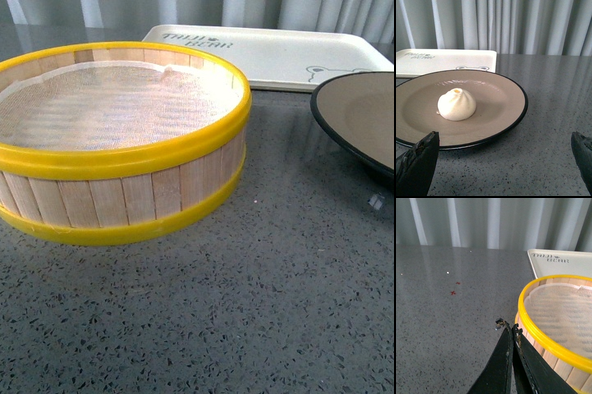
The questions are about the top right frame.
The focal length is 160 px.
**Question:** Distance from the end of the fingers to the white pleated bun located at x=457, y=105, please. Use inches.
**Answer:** Distance from the claw tips to the white pleated bun located at x=457, y=105 is estimated at 5.4 inches.

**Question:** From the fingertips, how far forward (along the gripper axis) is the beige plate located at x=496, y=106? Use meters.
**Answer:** Projected onto the approach axis, the distance from the fingertips to the beige plate located at x=496, y=106 comes to 0.151 meters.

